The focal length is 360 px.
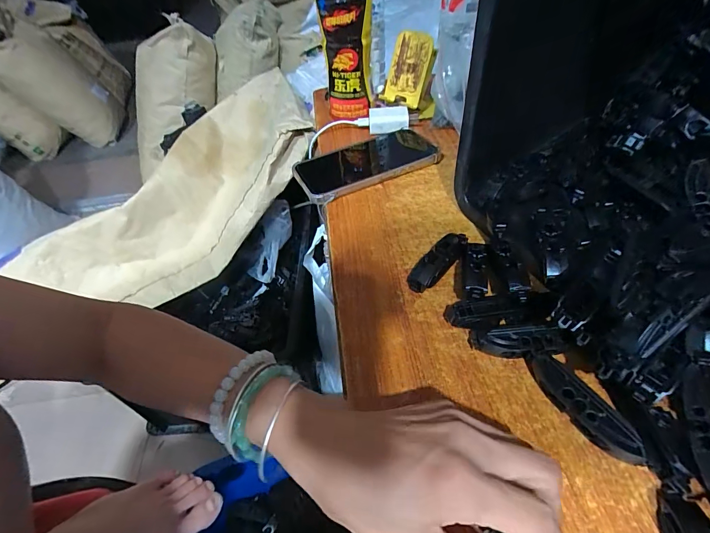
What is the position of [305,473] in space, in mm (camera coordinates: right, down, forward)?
(-25, 105, 183)

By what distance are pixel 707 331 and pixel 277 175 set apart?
2.007 feet

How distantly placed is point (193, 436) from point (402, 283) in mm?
770

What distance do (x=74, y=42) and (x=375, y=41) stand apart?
246.4 cm

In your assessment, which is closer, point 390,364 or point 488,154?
point 390,364

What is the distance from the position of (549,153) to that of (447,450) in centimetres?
29.6

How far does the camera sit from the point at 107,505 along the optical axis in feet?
1.207

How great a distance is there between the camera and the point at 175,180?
712 millimetres

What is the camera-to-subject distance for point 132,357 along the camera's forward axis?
0.776 ft

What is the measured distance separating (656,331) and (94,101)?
2429 mm

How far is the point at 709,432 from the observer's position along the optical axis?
0.184 m

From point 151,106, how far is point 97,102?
917mm

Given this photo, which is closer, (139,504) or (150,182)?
(139,504)

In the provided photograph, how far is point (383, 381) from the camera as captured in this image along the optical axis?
252 millimetres

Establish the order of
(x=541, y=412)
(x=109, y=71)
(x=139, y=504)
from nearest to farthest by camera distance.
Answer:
(x=541, y=412) → (x=139, y=504) → (x=109, y=71)

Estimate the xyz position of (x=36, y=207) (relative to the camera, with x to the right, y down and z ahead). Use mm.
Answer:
(-1106, -204, 1249)

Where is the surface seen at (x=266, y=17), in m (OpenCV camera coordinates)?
(-0.332, -0.930, 1.346)

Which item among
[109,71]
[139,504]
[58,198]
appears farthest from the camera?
[109,71]

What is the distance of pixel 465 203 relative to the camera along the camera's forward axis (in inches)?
13.64

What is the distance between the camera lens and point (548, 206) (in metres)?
0.313

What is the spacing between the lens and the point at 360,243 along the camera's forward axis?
1.134 ft

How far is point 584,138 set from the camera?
0.343 meters
